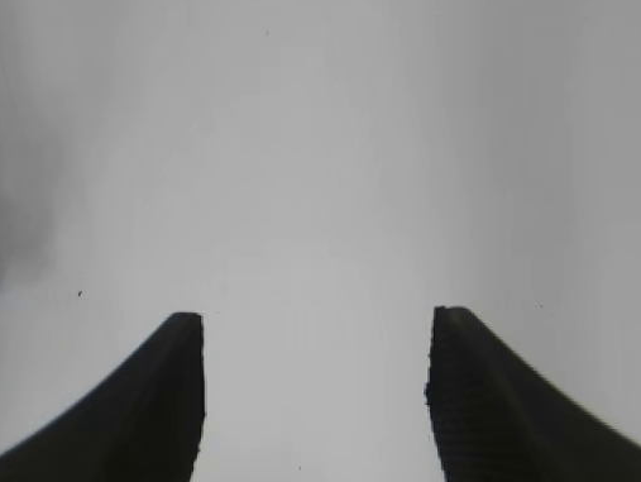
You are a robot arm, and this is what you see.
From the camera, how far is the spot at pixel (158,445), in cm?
approx. 9.2 cm
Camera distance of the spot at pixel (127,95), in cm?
approx. 39.0 cm
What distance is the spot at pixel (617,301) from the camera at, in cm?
approx. 35.6 cm
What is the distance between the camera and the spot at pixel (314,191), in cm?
approx. 37.7 cm
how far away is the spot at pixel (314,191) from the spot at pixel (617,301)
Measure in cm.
approx. 18.6 cm
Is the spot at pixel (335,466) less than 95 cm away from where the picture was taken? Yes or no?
yes
